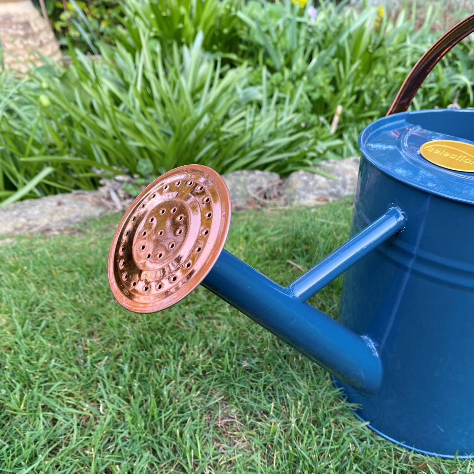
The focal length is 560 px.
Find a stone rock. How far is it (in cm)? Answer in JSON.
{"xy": [321, 184], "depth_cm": 91.7}
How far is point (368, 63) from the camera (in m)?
1.051
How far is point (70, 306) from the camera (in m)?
0.580
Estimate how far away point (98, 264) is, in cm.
65.5
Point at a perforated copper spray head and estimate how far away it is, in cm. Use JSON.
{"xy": [169, 238], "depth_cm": 35.7}
